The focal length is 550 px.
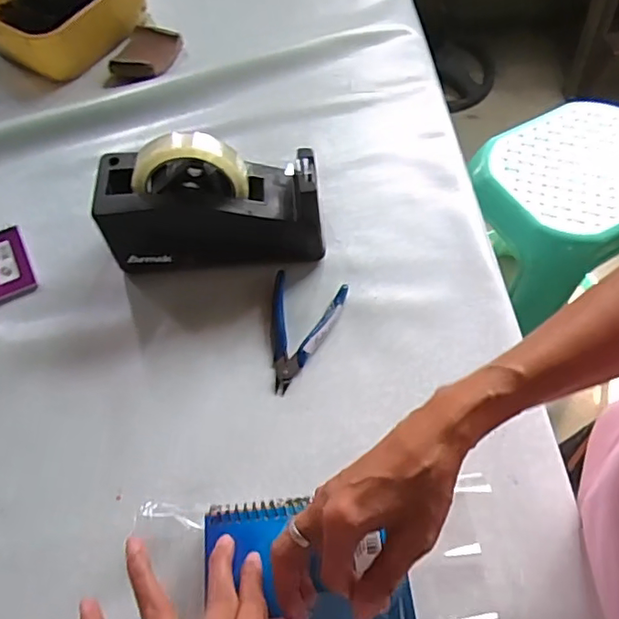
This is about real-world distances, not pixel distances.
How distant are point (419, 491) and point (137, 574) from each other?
166 mm

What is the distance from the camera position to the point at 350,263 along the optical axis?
54.8 centimetres

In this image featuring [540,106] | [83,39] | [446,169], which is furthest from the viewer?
[540,106]

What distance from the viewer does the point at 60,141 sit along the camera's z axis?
2.076 ft

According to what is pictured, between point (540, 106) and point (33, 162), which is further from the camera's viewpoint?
point (540, 106)

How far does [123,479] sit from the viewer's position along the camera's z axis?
1.462 ft

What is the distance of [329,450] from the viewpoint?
1.496ft

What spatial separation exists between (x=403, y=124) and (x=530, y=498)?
0.432 m

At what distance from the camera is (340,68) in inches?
27.44

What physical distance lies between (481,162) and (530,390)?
30.39 inches

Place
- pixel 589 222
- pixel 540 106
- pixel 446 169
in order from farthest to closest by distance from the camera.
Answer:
pixel 540 106
pixel 589 222
pixel 446 169

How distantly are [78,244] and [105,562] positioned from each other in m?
0.316

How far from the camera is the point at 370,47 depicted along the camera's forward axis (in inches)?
28.20

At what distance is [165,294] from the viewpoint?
533 mm

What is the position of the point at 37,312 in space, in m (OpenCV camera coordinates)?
(-0.257, 0.003, 0.522)

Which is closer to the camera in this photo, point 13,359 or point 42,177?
point 13,359

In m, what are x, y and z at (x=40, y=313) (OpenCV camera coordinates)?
(-0.255, 0.004, 0.522)

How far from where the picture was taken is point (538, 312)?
0.954 meters

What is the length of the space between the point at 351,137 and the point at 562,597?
0.498m

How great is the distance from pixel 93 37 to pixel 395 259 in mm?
517

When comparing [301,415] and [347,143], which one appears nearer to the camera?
[301,415]

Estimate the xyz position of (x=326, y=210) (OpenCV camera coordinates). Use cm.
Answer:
(1.8, -10.4, 57.9)

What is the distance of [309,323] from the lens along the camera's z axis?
1.679 feet
